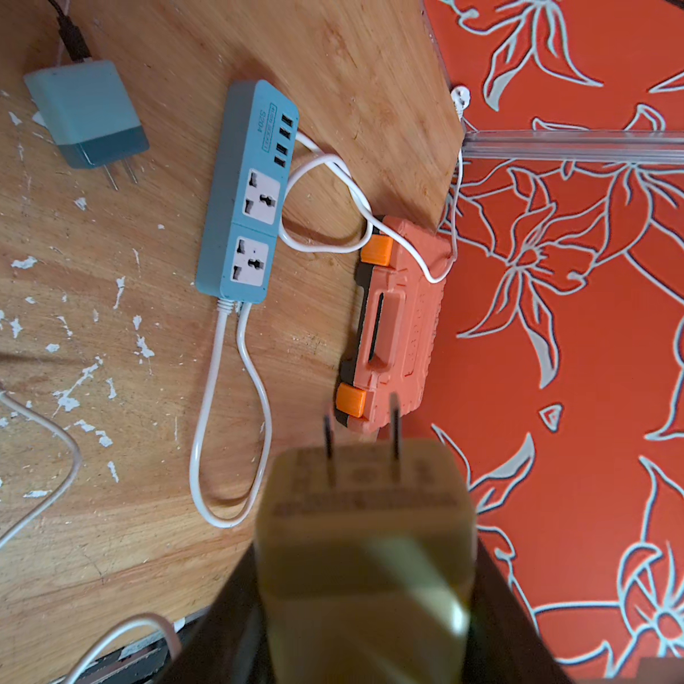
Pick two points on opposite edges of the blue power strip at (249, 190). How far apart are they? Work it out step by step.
Physical size ≈ 5.6 cm
Edges: (212, 184), (284, 197)
Apparent size = sqrt((284 - 212)^2 + (197 - 184)^2) = 73 px
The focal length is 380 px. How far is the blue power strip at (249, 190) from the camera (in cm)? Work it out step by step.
Depth = focal length * physical size / apparent size = 380 * 5.6 / 73 = 29.2 cm
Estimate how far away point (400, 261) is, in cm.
49.1
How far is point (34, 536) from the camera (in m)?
0.250
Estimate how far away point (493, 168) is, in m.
0.780
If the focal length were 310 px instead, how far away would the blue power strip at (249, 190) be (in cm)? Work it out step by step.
Depth = focal length * physical size / apparent size = 310 * 5.6 / 73 = 23.8 cm
